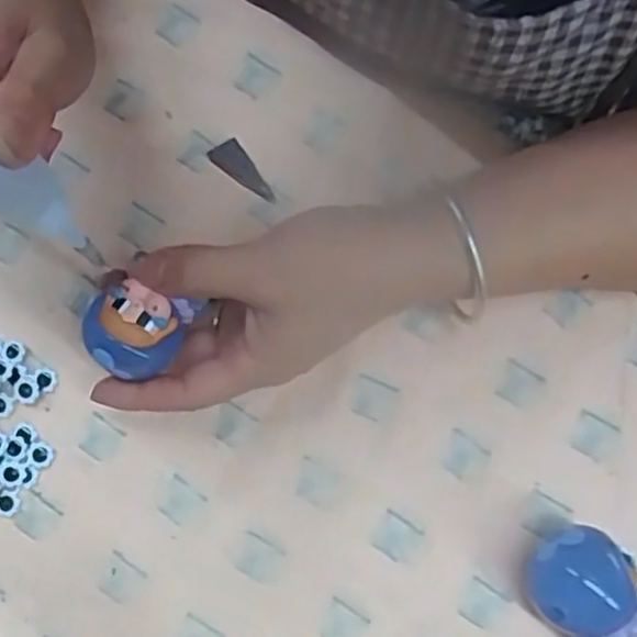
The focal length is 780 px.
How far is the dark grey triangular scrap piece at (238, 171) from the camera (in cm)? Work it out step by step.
Edge pixels: (226, 140), (274, 203)
Real span ≈ 3.7 cm
Span in pixels = sqrt((274 - 226)^2 + (203 - 140)^2) = 79 px
Distance from the camera = focal length * real span / span in pixels = 780 * 3.7 / 79 = 36.5 cm
